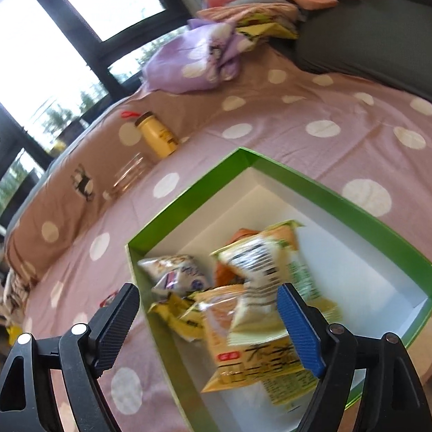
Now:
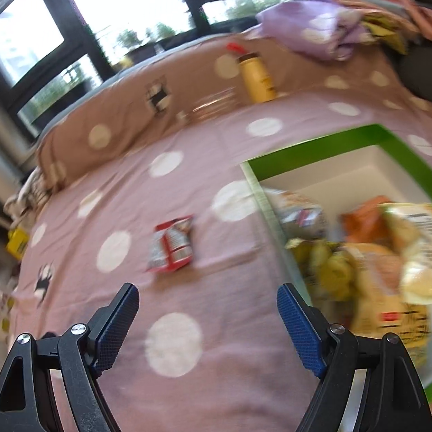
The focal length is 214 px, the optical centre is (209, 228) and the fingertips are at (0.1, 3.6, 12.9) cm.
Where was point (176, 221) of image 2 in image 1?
[111, 296]
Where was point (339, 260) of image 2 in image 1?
[190, 312]
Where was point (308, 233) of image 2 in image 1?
[182, 289]
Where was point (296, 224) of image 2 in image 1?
[164, 287]
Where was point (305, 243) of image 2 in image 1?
[160, 306]
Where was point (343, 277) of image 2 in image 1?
[197, 325]
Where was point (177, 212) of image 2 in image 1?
[111, 289]
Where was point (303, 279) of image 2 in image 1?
[168, 335]
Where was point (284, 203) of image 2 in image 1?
[157, 270]
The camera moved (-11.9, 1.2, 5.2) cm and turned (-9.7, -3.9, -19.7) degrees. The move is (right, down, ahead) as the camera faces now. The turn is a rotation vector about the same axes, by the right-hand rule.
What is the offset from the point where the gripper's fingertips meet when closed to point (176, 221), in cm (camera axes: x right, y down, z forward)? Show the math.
Same point in image 1: (111, 296)
Lens distortion: too large to triangulate
Depth: about 28.6 cm
Right of the camera = (x - centre x) * depth / focal length = (176 - 209) * 28.6 / 214 = -4.4 cm
Down from the camera = (y - centre y) * depth / focal length = (221 - 228) * 28.6 / 214 = -0.9 cm
Offset = (right, down, depth) - fingertips = (-4.4, -0.9, 28.6) - (0.1, 3.6, 12.9) = (-4.5, -4.5, 15.7) cm
Would the fingertips close on that exact spot? no
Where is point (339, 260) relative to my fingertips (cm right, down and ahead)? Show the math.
Same point in image 1: (190, 312)
Lens distortion: too large to triangulate
Depth: about 13.7 cm
Right of the camera: about 9.8 cm
Down from the camera: about 2.4 cm
Offset = (right, down, depth) - fingertips = (9.8, 2.4, 13.7) - (0.1, 3.6, 12.9) = (9.7, -1.2, 0.8) cm
Would the fingertips close on that exact spot? no
